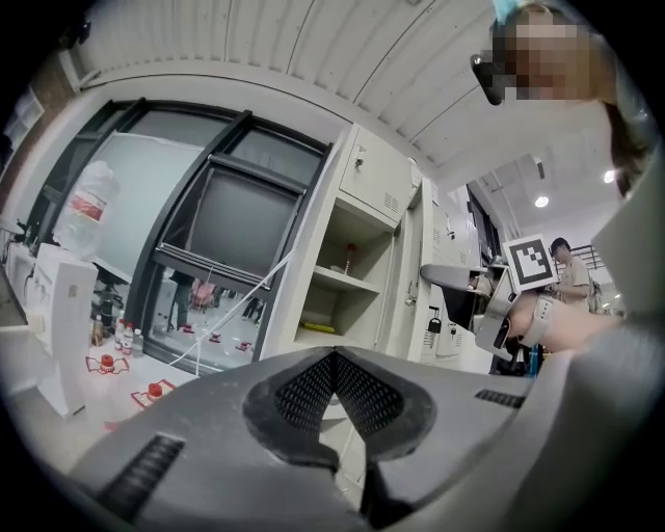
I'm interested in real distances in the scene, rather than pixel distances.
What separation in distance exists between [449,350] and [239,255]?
138.8 cm

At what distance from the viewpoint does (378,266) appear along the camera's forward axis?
0.59 meters

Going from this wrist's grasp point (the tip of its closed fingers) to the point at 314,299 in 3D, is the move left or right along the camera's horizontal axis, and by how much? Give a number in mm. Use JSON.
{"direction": "left", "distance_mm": 102}

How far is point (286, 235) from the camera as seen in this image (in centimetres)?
110.9

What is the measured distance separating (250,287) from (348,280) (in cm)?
75.0

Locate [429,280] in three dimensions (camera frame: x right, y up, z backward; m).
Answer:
(0.153, -0.021, -0.224)

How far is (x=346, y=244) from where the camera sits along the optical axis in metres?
0.81

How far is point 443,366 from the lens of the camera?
55.3 cm

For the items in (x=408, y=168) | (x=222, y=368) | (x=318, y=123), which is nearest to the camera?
(x=408, y=168)

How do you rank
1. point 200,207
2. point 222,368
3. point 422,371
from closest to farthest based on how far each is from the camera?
1. point 422,371
2. point 222,368
3. point 200,207

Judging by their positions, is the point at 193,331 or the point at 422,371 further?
the point at 193,331

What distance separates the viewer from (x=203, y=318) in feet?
2.97

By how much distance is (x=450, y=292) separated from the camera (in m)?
0.22

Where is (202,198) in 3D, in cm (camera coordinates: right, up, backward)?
(-104.2, 54.2, -98.1)

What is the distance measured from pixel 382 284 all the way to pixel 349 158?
472 millimetres

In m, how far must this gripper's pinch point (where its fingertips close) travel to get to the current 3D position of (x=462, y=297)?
0.22

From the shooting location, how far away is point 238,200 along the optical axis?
1088mm

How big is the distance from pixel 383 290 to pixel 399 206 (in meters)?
0.34

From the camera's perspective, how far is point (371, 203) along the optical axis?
20.04 inches

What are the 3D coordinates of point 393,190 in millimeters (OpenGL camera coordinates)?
(243, 306, -572)

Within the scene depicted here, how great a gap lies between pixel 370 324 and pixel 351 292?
0.699ft

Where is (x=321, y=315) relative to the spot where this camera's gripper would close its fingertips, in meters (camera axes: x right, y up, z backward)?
(-0.066, -0.199, -0.678)

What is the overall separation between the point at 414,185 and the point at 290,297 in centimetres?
72.6

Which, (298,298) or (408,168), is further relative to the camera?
(408,168)

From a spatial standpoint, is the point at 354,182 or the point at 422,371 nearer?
the point at 422,371

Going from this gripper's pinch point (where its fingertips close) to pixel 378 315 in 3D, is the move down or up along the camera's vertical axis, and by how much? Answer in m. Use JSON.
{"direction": "down", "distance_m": 0.105}

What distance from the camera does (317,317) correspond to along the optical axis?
77.9 centimetres
